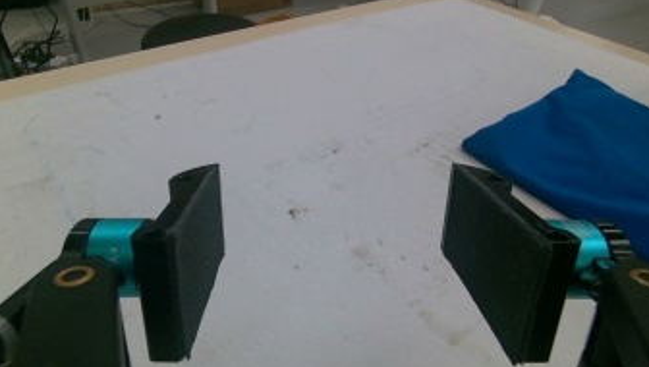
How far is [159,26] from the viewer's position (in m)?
1.083

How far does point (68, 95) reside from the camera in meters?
0.356

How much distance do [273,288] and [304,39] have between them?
0.347 m

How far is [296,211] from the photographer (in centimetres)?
27.4

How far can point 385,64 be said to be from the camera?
1.498 feet

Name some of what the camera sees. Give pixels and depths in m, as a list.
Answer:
- blue cloth [609,159]: 0.347 m

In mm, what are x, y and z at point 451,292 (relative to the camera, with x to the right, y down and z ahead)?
(70, 61, 237)

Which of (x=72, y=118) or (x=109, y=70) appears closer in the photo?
(x=72, y=118)

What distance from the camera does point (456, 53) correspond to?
1.632ft

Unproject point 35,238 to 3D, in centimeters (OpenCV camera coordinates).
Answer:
(-17.1, 3.2, 23.5)

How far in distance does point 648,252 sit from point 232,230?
0.263 m

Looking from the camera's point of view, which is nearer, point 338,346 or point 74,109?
point 338,346

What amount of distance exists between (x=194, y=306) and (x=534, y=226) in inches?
2.65

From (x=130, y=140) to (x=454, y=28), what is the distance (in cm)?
43.6

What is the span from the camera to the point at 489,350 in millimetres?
213

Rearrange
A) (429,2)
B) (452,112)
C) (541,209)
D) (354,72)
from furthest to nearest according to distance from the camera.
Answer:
(429,2)
(354,72)
(452,112)
(541,209)

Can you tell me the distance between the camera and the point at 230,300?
0.218m

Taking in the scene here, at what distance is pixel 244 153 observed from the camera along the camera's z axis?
0.315 metres
